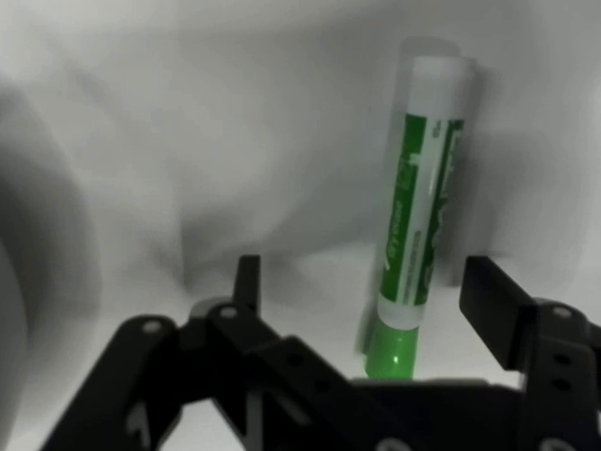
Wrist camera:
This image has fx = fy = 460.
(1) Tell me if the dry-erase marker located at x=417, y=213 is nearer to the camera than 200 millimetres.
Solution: Yes
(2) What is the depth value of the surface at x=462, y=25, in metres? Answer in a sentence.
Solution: Seen from the camera, the surface at x=462, y=25 lies at a depth of 0.146 metres.
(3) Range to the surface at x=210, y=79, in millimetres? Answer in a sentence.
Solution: The surface at x=210, y=79 appears at a camera distance of 147 millimetres.
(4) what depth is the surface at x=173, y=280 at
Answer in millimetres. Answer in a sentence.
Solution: Along the camera's viewing axis, the surface at x=173, y=280 is 173 millimetres out.
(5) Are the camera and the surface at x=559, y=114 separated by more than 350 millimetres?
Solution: No
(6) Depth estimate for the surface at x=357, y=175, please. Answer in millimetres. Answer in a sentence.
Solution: The surface at x=357, y=175 appears at a camera distance of 162 millimetres.
